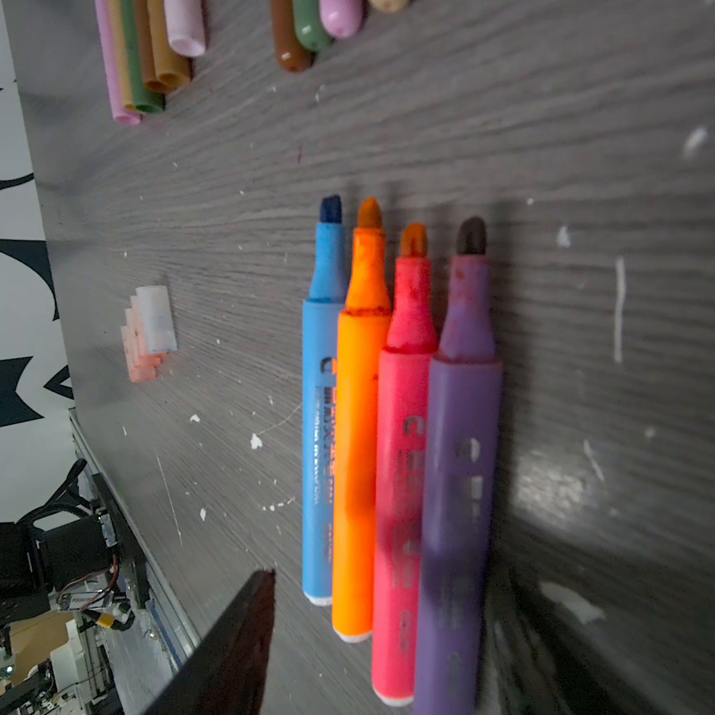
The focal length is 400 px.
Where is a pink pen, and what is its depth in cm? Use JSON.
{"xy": [190, 28], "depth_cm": 14.8}
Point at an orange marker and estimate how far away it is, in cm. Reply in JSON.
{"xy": [366, 319], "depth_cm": 9.9}
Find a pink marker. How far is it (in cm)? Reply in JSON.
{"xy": [338, 25], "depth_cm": 9.5}
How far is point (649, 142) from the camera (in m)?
0.062
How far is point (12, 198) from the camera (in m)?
0.576
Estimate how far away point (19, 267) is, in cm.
59.7
